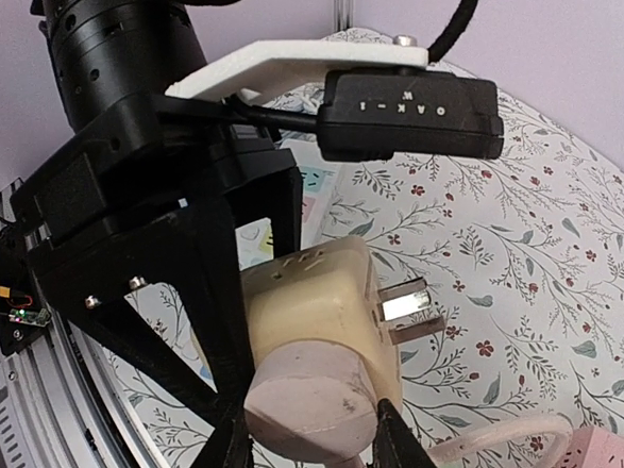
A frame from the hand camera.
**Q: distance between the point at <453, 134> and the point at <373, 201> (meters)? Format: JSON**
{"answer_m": 0.318}

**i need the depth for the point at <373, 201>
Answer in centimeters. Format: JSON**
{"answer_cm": 40.4}

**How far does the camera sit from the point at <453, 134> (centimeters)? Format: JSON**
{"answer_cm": 8.7}

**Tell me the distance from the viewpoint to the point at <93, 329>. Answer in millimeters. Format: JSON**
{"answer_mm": 94}

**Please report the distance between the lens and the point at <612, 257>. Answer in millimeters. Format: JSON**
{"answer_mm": 344}

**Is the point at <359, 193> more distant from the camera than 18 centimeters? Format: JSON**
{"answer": true}

